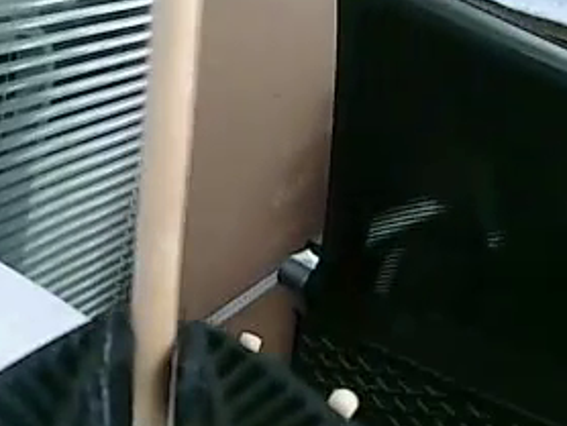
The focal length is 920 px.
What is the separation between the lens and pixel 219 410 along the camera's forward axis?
11.0cm

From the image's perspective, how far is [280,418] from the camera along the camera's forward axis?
0.108 meters

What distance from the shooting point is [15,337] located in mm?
455

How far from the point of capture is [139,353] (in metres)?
0.136

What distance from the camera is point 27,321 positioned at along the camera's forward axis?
46.8 cm
